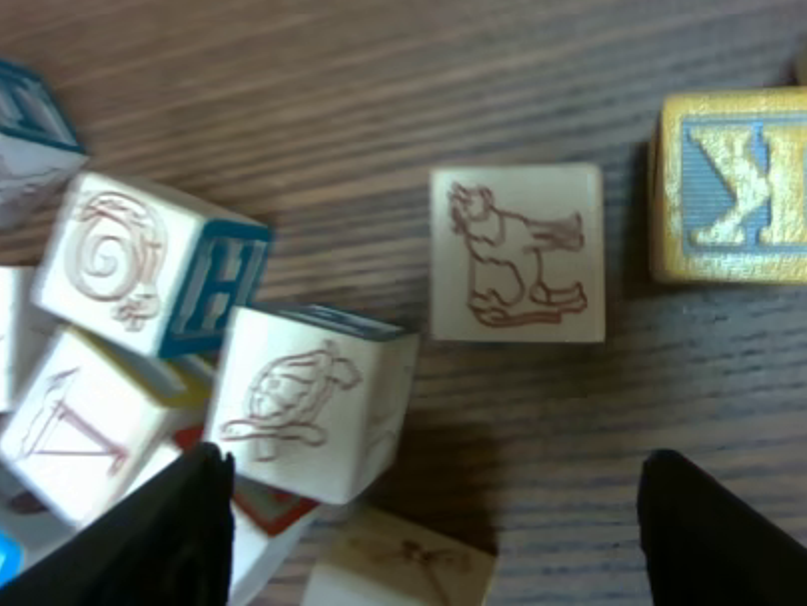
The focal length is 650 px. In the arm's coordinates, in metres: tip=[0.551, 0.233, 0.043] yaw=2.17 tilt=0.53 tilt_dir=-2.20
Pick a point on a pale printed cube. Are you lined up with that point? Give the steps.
Pale printed cube: pixel (520, 225)
Spot straight below the gripper: (495, 418)
Gap right in the image ≈ 0.008 m
Gap up in the image ≈ 0.039 m
Image right, in the arm's axes = (cos(yaw), sin(yaw)) = (cos(2.17), sin(2.17)) = (-0.564, 0.826)
Image up, in the arm's axes = (-sin(yaw), cos(yaw)) = (-0.826, -0.564)
Move = gap right × image right + gap up × image up = 0.008 × (-0.564, 0.826) + 0.039 × (-0.826, -0.564) = (-0.037, -0.015) m
Goal = tip + move = (0.551, 0.233) + (-0.037, -0.015) = (0.514, 0.218) m
Distance to move = √((-0.037)² + (-0.015)²) = 0.040 m
Lined up (within 0.02 m)? 0.040 ≥ 0.02, so no
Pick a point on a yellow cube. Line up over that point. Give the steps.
Yellow cube: pixel (754, 149)
Spot straight below the gripper: (495, 418)
Gap right in the image ≈ 0.047 m
Gap up in the image ≈ 0.051 m
Image right, in the arm's axes = (cos(yaw), sin(yaw)) = (cos(2.17), sin(2.17)) = (-0.564, 0.826)
Image up, in the arm's axes = (-sin(yaw), cos(yaw)) = (-0.826, -0.564)
Move = gap right × image right + gap up × image up = 0.047 × (-0.564, 0.826) + 0.051 × (-0.826, -0.564) = (-0.069, 0.010) m
Goal = tip + move = (0.551, 0.233) + (-0.069, 0.010) = (0.482, 0.243) m
Distance to move = √((-0.069)² + 0.010²) = 0.070 m
Lined up to begin with (within 0.02 m)? 0.070 ≥ 0.02, so no
